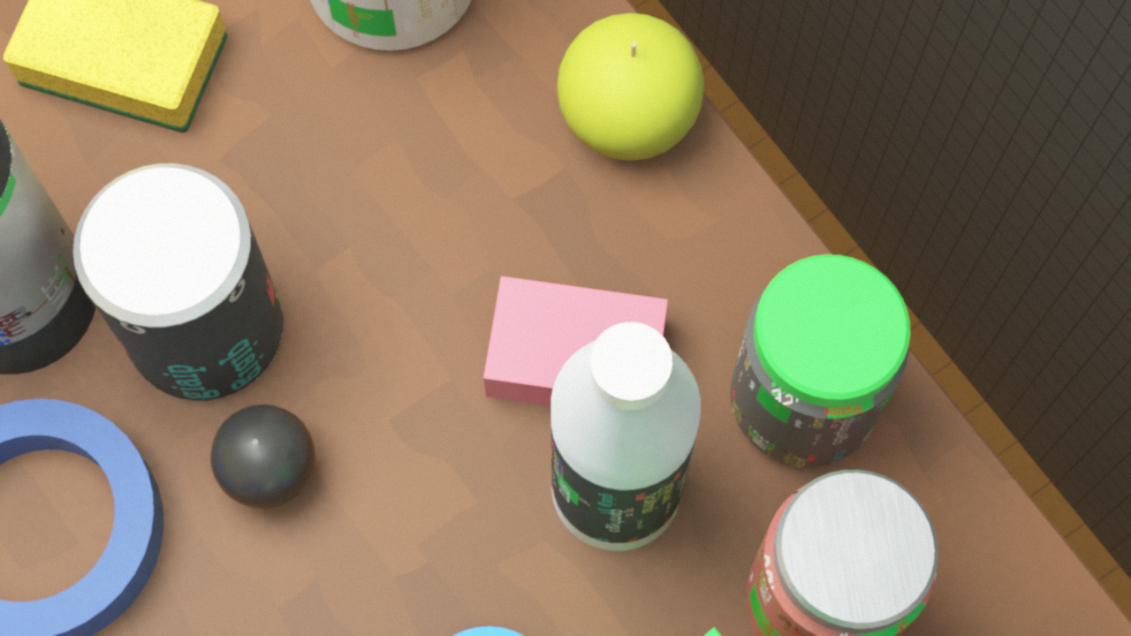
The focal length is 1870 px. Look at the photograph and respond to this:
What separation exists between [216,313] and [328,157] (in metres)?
0.157

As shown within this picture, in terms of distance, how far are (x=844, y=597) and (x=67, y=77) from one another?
0.446 meters

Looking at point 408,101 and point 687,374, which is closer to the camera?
point 687,374

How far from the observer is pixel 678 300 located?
2.924 feet

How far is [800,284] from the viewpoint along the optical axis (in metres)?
0.785

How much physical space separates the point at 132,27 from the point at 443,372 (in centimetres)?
22.7

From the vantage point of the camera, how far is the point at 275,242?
2.955 ft

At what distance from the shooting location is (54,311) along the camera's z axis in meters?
0.841

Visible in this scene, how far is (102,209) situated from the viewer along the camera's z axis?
0.787 metres

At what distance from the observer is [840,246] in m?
1.816

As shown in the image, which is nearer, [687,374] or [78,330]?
[687,374]

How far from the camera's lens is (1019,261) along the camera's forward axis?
153.0cm

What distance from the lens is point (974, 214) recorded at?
1.552m

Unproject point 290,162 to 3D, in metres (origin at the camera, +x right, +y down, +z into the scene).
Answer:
(-0.134, -0.076, 0.915)

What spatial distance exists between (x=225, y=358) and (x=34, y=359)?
4.03 inches

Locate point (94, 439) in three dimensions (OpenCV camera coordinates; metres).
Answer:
(-0.211, 0.055, 0.842)

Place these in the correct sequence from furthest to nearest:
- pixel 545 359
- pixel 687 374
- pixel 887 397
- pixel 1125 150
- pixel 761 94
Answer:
pixel 761 94 → pixel 1125 150 → pixel 545 359 → pixel 887 397 → pixel 687 374

